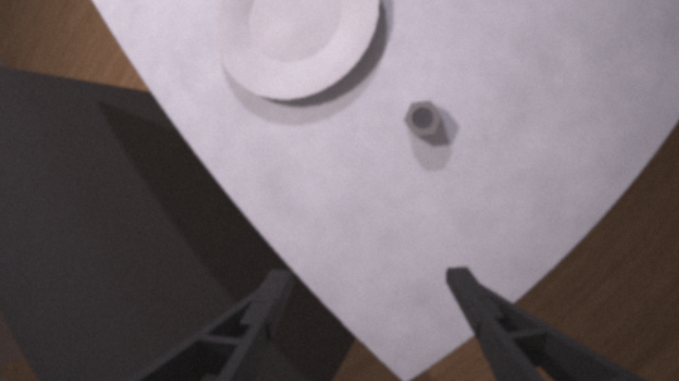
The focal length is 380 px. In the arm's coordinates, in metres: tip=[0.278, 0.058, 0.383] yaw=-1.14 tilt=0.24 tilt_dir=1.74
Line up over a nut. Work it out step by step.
Nut: pixel (415, 109)
Where the gripper would land: (421, 190)
Gap right in the image ≈ -0.004 m
Gap up in the image ≈ 0.094 m
Image right, in the arm's axes = (cos(yaw), sin(yaw)) = (cos(-1.14), sin(-1.14)) = (0.418, -0.909)
Image up, in the arm's axes = (-sin(yaw), cos(yaw)) = (0.909, 0.418)
Move = gap right × image right + gap up × image up = -0.004 × (0.418, -0.909) + 0.094 × (0.909, 0.418) = (0.084, 0.043) m
New position = tip + move = (0.278, 0.058) + (0.084, 0.043) = (0.362, 0.101) m
Length of the move = √(0.084² + 0.043²) = 0.094 m
Lined up to begin with (within 0.02 m)? 0.094 ≥ 0.02, so no
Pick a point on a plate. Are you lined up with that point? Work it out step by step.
Plate: pixel (296, 15)
Where the gripper would land: (421, 190)
Gap right in the image ≈ -0.155 m
Gap up in the image ≈ 0.230 m
Image right, in the arm's axes = (cos(yaw), sin(yaw)) = (cos(-1.14), sin(-1.14)) = (0.418, -0.909)
Image up, in the arm's axes = (-sin(yaw), cos(yaw)) = (0.909, 0.418)
Move = gap right × image right + gap up × image up = -0.155 × (0.418, -0.909) + 0.230 × (0.909, 0.418) = (0.144, 0.237) m
New position = tip + move = (0.278, 0.058) + (0.144, 0.237) = (0.422, 0.295) m
Length of the move = √(0.144² + 0.237²) = 0.277 m
Lined up (within 0.02 m)? 0.277 ≥ 0.02, so no
